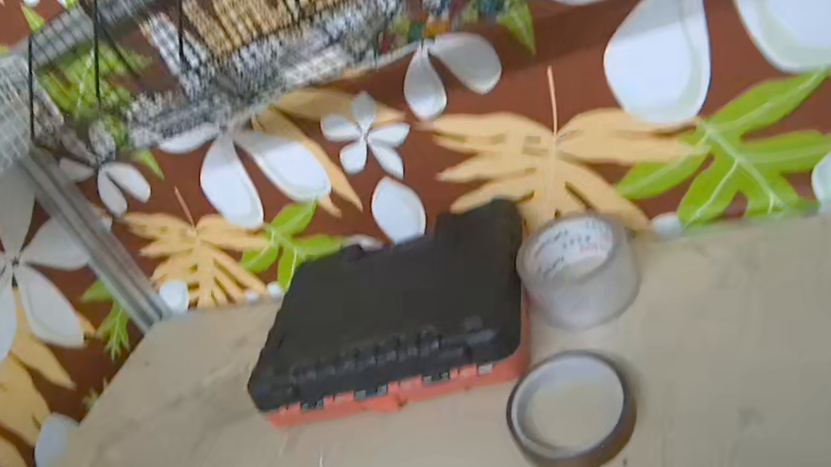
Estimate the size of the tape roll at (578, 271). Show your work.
Real size ~ 9.0 cm
Endpoints: (526, 289), (632, 253)
Size in the image = sqrt((632 - 526)**2 + (289 - 253)**2) = 112 px
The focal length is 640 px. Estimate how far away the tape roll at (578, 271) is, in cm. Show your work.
Distance = focal length * real size / size in the image = 640 * 9.0 / 112 = 51.4 cm
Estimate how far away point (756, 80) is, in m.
0.509
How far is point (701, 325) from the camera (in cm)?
48.6
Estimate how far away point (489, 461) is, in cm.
48.5
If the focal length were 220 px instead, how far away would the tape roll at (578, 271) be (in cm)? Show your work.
Distance = focal length * real size / size in the image = 220 * 9.0 / 112 = 17.7 cm
